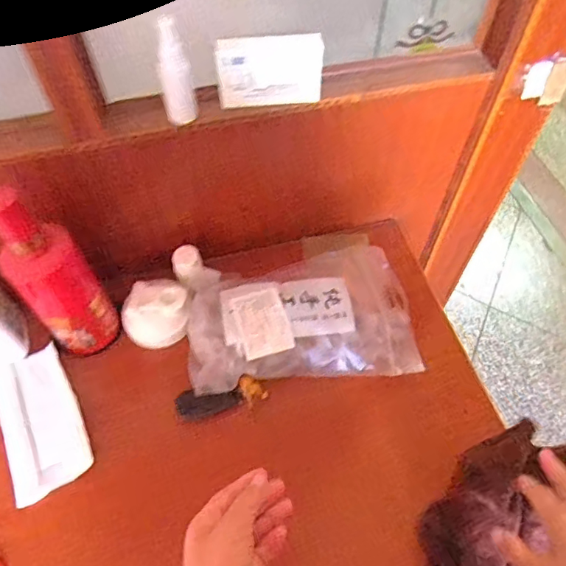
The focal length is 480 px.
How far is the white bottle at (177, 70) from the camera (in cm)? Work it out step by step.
Edges: (163, 14), (185, 125)
True size ≈ 11.1 cm
Size in the image = √((185 − 163)² + (125 − 14)²) = 113 px
Distance from the camera = focal length × true size ÷ size in the image = 480 × 11.1 ÷ 113 = 47.2 cm
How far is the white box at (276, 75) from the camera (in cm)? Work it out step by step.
Edges: (216, 72), (323, 64)
True size ≈ 11.1 cm
Size in the image = √((323 − 216)² + (72 − 64)²) = 107 px
Distance from the camera = focal length × true size ÷ size in the image = 480 × 11.1 ÷ 107 = 49.8 cm
